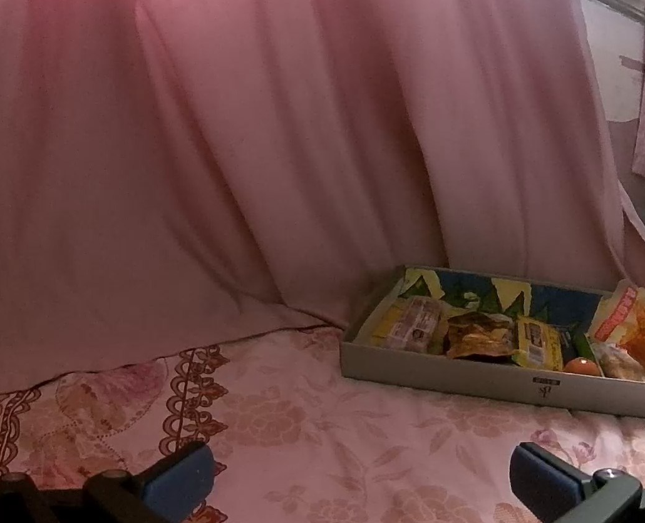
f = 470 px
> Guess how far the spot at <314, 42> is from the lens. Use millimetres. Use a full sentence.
Along the camera's viewing axis, the spot at <314, 42> is 524mm out.
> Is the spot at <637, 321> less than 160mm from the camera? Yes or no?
no
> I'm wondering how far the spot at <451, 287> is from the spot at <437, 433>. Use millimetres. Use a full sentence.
In the real scene, the spot at <437, 433> and the spot at <451, 287> are separated by 301mm, point to point.
